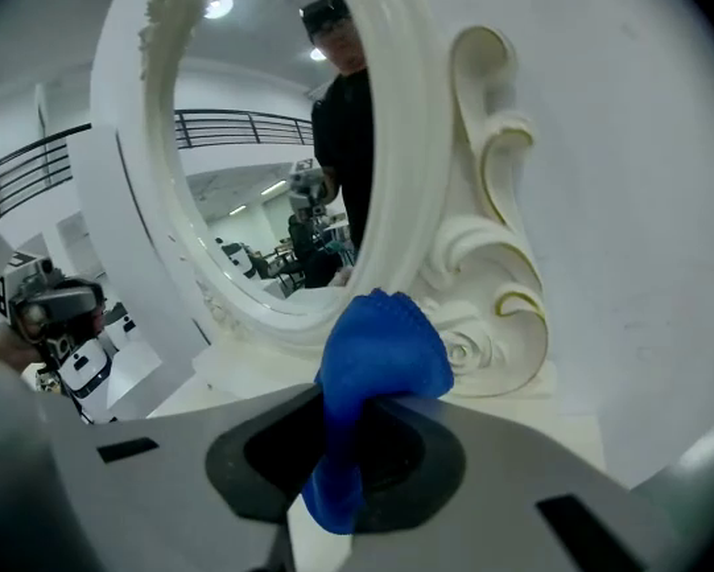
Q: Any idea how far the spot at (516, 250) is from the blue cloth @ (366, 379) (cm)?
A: 13.1
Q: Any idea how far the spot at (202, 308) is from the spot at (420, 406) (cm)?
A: 84.5
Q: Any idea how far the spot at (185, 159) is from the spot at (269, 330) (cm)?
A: 373.5
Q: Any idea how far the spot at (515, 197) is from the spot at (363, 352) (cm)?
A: 13.7
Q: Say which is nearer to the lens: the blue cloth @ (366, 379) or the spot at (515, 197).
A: blue cloth @ (366, 379)
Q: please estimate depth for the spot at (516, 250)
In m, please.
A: 0.121
